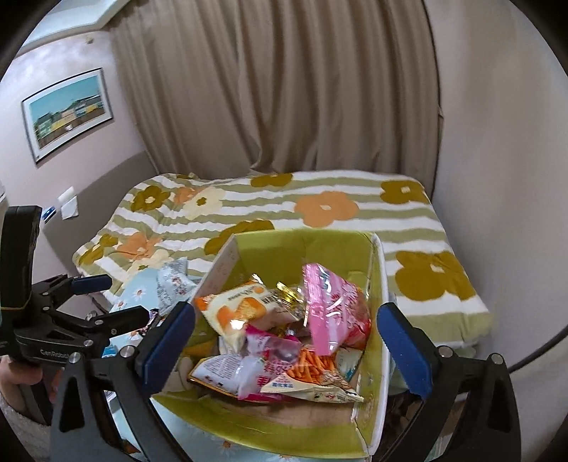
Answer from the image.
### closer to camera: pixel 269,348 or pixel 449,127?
pixel 269,348

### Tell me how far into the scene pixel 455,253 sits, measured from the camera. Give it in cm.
89.4 cm

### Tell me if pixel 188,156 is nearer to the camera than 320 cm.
yep

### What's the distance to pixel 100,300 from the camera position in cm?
89.3 cm

